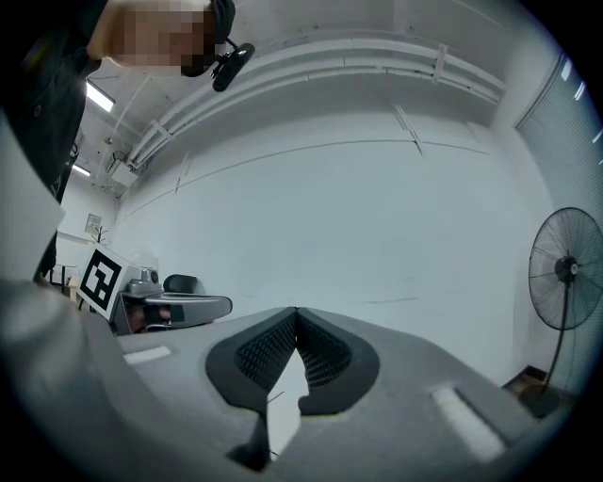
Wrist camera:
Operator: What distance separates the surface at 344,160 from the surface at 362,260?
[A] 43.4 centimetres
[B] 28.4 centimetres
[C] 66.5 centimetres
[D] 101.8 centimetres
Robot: [C] 66.5 centimetres
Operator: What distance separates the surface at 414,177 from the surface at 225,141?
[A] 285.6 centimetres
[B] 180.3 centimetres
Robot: [B] 180.3 centimetres
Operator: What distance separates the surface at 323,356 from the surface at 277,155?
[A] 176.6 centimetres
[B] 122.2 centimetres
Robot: [B] 122.2 centimetres
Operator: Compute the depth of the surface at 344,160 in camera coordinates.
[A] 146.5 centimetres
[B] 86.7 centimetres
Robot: [B] 86.7 centimetres
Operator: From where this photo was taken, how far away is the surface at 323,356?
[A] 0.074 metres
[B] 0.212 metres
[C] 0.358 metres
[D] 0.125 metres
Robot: [A] 0.074 metres
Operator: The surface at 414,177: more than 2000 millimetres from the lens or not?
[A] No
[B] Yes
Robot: [A] No
